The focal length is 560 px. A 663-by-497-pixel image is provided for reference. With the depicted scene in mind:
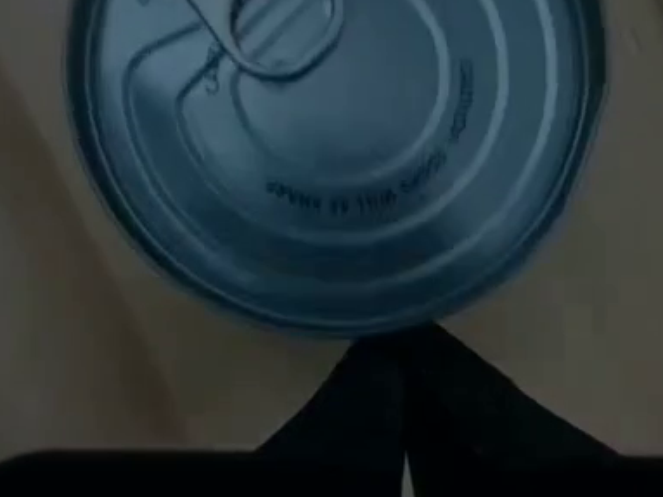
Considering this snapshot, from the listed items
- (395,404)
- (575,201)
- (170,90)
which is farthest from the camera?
(575,201)

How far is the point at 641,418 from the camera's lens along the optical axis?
0.12 m

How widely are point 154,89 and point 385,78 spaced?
0.04 m

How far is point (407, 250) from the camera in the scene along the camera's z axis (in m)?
0.09

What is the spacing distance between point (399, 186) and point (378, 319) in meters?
0.02

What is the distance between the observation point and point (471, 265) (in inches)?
3.63

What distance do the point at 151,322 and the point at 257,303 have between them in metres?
0.04

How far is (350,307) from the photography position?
9.2cm

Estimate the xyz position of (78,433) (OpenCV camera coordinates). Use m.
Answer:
(-0.056, 0.041, 0.126)

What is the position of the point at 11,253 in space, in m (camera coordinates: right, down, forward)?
(-0.070, 0.001, 0.124)

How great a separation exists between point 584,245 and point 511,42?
54mm

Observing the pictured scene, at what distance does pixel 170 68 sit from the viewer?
0.287 feet

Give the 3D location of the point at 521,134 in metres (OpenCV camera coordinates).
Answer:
(0.031, -0.018, 0.090)

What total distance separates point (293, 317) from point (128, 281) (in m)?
0.05

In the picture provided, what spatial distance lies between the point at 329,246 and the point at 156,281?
5.1 cm

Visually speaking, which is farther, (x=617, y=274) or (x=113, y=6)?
(x=617, y=274)

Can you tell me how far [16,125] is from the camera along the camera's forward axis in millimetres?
122

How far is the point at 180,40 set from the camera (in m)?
0.09

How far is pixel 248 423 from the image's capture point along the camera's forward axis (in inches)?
4.94

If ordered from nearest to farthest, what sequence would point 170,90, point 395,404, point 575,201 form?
1. point 395,404
2. point 170,90
3. point 575,201

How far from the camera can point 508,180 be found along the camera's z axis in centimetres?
9.0

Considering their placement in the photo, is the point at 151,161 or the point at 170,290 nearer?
the point at 151,161

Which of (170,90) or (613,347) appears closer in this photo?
(170,90)
